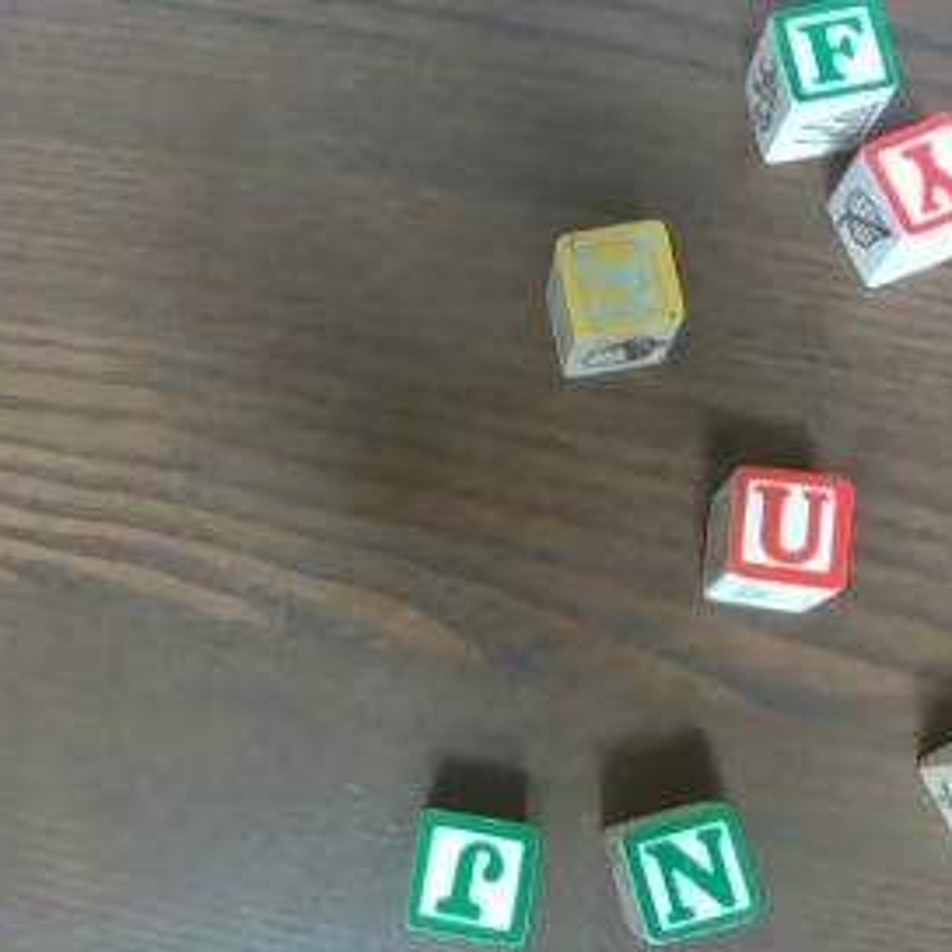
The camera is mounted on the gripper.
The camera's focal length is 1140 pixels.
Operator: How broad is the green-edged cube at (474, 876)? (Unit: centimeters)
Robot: Best guess: 3.1cm.
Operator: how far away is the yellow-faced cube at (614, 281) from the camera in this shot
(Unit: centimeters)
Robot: I'd say 31.1cm.
